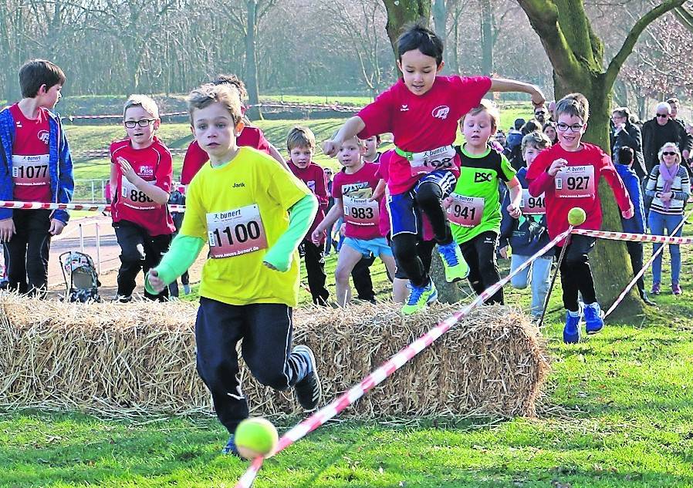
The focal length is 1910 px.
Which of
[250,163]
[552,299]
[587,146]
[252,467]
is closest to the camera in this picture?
[252,467]

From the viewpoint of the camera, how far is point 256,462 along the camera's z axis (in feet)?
20.0

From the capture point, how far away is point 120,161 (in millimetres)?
15558

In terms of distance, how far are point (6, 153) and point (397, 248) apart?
3.90 m

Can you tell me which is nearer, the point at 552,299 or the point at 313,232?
the point at 313,232

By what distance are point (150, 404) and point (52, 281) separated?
22.1 meters

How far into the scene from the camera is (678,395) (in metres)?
14.4

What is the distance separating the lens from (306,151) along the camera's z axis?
1832 cm

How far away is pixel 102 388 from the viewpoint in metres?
13.9

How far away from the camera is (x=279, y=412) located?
44.0 feet

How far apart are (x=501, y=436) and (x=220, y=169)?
3039 millimetres

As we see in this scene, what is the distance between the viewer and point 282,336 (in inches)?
403

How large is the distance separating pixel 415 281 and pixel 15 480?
444 cm

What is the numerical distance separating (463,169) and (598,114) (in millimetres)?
6070

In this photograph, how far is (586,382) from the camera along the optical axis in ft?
50.2

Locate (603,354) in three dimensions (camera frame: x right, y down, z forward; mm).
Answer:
(2369, 1016, 17603)

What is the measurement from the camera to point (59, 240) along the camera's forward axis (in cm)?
4659

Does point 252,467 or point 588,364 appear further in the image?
point 588,364

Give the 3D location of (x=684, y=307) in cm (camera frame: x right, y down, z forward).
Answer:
(425, 81, 2406)

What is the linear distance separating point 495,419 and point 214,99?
3878 mm

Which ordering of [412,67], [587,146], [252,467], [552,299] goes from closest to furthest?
1. [252,467]
2. [412,67]
3. [587,146]
4. [552,299]

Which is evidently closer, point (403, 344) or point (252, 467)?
point (252, 467)

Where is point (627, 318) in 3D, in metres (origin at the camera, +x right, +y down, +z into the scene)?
(3.18, 0.84, 21.71)
